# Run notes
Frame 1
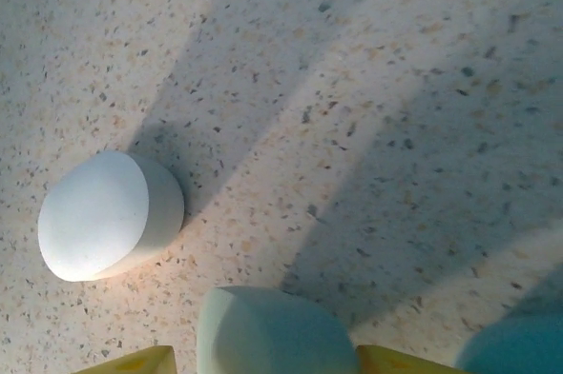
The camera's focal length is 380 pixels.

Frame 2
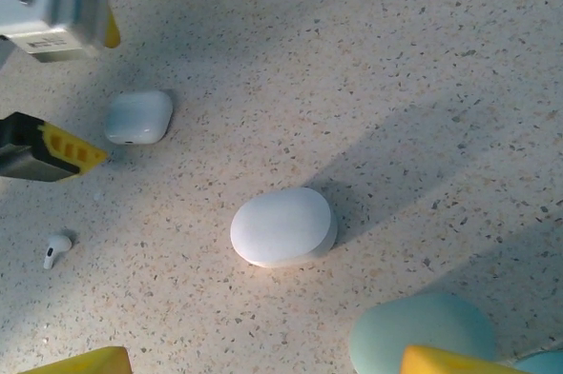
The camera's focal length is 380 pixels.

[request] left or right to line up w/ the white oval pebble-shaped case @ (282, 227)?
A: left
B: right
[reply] B
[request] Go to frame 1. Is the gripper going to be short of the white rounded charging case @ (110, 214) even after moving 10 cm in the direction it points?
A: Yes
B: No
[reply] B
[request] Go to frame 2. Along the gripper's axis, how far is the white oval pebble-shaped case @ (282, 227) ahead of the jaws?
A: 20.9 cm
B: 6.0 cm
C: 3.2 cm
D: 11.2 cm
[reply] D
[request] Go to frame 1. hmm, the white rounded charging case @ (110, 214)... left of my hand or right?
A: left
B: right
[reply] A
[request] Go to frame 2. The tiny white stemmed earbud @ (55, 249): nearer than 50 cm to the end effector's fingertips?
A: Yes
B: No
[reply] A
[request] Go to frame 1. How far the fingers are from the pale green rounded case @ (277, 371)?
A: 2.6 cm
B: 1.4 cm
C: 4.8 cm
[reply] B
